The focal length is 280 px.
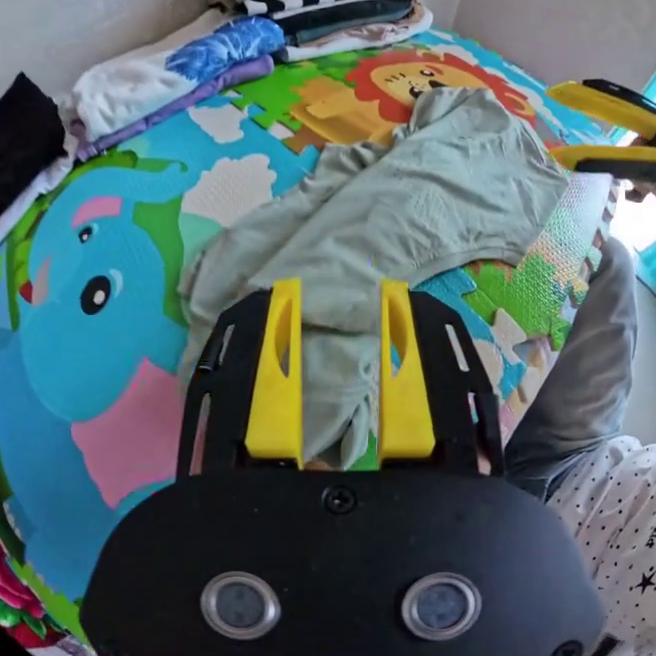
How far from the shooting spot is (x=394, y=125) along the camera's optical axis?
424mm

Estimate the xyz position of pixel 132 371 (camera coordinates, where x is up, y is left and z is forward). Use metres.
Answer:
(-0.061, 0.235, 0.301)

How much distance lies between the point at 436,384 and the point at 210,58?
0.643m

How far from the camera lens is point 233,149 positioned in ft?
1.326

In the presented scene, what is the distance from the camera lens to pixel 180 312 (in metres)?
0.324

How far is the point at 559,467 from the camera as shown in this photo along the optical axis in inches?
18.92

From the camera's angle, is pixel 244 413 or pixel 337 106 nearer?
pixel 244 413

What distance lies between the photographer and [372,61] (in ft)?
1.668

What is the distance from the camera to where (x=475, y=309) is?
1.080 feet

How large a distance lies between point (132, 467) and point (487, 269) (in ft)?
1.685

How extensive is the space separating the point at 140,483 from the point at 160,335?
0.587 feet

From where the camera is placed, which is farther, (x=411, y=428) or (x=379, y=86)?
(x=379, y=86)

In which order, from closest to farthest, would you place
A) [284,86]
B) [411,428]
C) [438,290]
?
[411,428]
[438,290]
[284,86]

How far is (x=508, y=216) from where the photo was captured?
36.7 cm

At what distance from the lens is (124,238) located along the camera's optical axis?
1.148 ft

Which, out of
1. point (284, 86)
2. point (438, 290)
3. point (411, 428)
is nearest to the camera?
point (411, 428)

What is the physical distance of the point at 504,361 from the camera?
313 millimetres

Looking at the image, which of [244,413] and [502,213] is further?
[502,213]

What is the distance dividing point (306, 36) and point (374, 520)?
0.847m

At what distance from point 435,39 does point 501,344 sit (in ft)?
3.308

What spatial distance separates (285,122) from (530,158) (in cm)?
48.7

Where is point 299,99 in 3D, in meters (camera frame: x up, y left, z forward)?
(0.451, 0.067, 0.448)

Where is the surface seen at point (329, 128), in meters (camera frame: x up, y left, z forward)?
(0.349, 0.002, 0.421)
